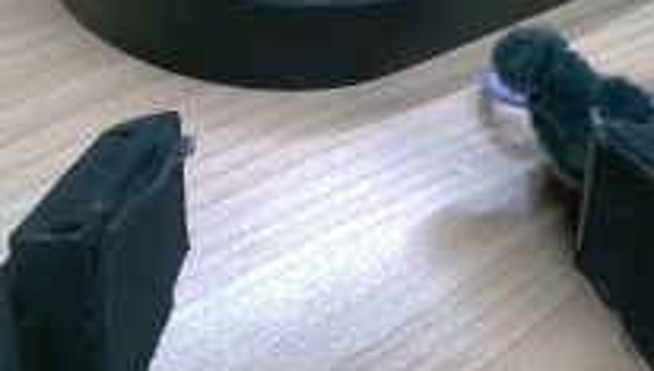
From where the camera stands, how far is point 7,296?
0.220ft

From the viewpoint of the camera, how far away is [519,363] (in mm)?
153

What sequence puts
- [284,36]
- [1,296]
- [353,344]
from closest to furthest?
[1,296], [353,344], [284,36]

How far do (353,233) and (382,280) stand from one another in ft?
0.046

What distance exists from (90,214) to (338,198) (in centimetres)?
10.6

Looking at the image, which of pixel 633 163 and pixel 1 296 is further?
pixel 633 163

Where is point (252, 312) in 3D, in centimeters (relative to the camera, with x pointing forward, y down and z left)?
(15.1, 2.7, 1.6)

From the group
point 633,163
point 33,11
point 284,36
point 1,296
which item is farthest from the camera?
point 33,11

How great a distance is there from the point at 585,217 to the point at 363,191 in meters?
0.081

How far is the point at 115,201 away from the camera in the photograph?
7.5 cm

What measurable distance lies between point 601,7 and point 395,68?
92 mm

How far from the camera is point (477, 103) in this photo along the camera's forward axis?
20.2 centimetres

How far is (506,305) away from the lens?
161 mm

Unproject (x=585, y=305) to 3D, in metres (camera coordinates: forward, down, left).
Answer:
(0.164, 0.028, -0.060)

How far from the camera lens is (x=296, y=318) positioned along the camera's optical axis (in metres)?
0.152

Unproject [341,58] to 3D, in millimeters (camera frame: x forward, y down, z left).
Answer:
(188, -35, -4)

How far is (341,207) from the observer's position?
0.172m

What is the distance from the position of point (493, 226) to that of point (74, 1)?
0.431 feet

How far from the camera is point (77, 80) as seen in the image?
0.185m

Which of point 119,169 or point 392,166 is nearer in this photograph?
point 119,169

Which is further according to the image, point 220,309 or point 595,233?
point 220,309

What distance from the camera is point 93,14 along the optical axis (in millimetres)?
190

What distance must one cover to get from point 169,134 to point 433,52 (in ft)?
0.429
